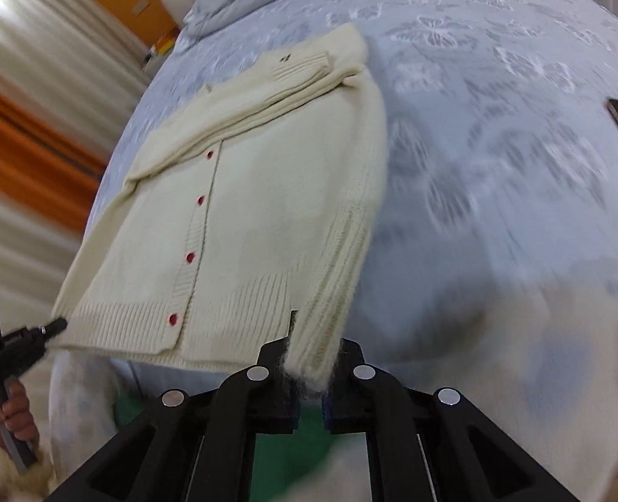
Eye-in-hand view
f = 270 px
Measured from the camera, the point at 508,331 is 15.2 centimetres away.
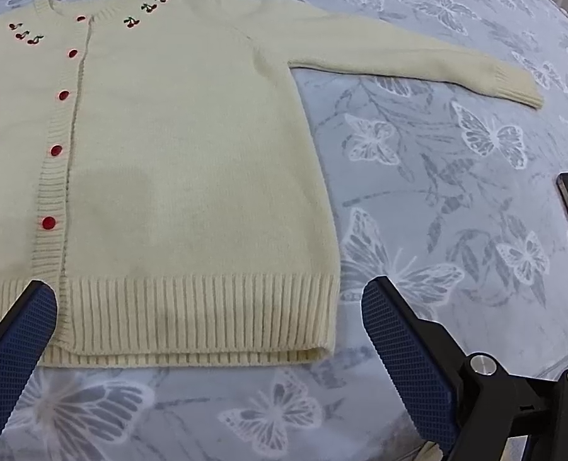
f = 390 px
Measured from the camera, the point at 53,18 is 44.7 centimetres away.
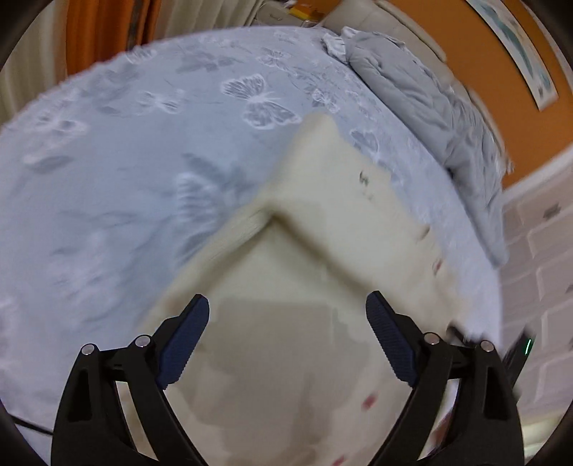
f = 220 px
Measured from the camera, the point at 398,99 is 60.0 centimetres away.
